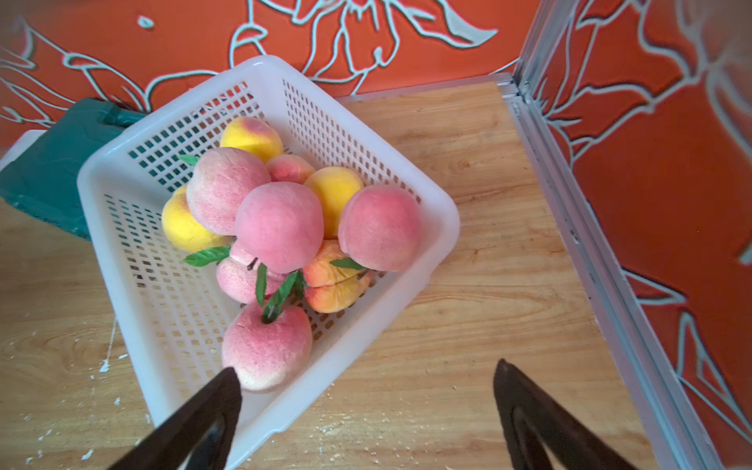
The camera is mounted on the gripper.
- Which is nearer in depth, the peach at pixel column 281, row 227 or the perforated white basket at pixel column 264, row 61?
= peach
- In this image, is the peach at pixel column 281, row 227 narrower than 2 inches? True or false?
= False.
- Next, the distance between the perforated white basket at pixel column 264, row 61 and the peach at pixel column 281, row 227. [inches]
= 10.1
